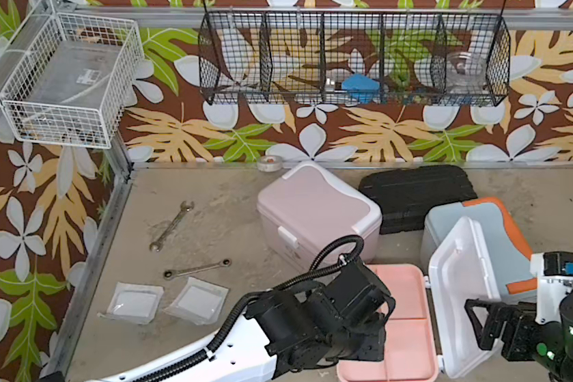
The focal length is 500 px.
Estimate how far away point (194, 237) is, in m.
1.100
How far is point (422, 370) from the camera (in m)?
0.800
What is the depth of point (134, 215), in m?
1.146
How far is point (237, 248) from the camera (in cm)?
108.7
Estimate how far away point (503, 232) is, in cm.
91.7
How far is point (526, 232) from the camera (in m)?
1.112
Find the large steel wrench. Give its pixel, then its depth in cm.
(154, 246), 108.3 cm
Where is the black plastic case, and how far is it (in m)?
(402, 207), 0.982 m
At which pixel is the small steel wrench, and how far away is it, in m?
(168, 275), 1.037 m
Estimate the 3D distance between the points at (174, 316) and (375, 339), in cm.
47.4
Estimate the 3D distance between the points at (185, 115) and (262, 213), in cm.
36.0
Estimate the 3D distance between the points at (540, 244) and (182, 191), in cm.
82.7
